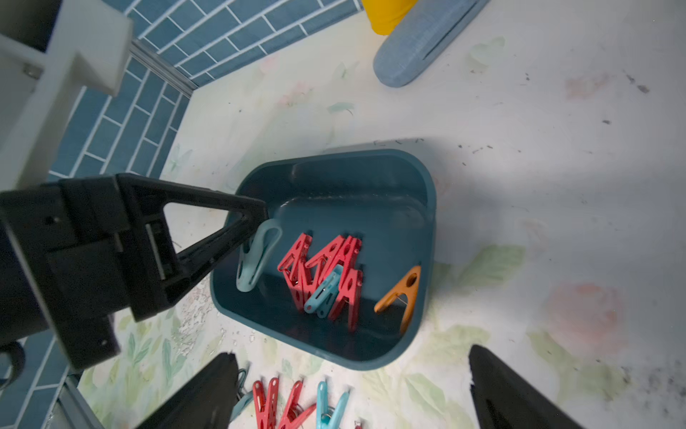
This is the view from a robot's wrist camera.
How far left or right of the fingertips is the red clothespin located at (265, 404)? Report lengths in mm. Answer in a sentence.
The lateral shift required before the jaws line up with the red clothespin located at (265, 404) is 90 mm left.

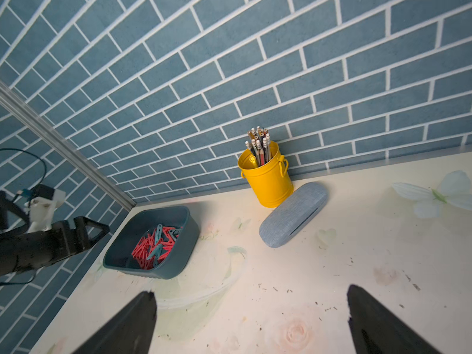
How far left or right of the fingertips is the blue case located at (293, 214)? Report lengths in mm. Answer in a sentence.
The lateral shift required before the jaws line up with the blue case located at (293, 214) is 92 mm right.

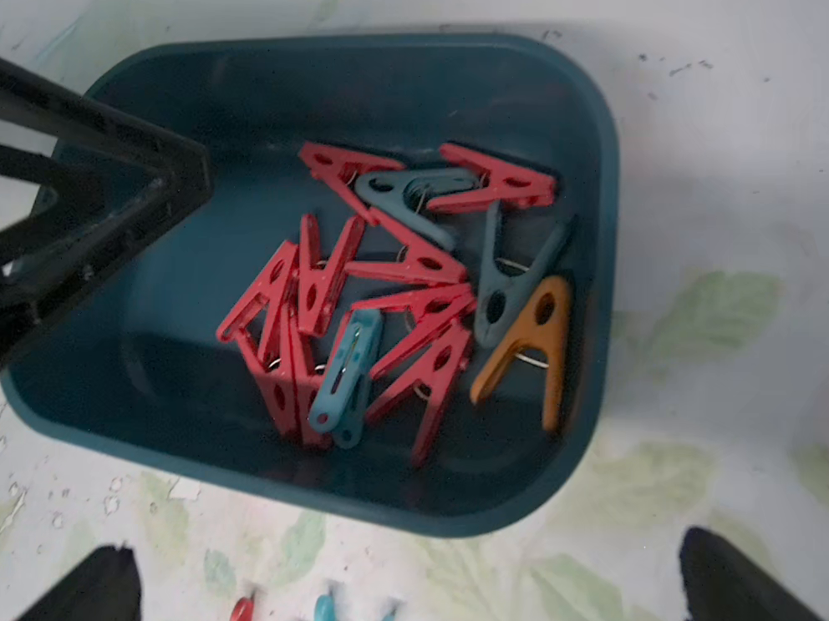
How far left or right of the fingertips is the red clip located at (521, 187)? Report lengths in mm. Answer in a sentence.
The lateral shift required before the jaws line up with the red clip located at (521, 187) is 57 mm right.

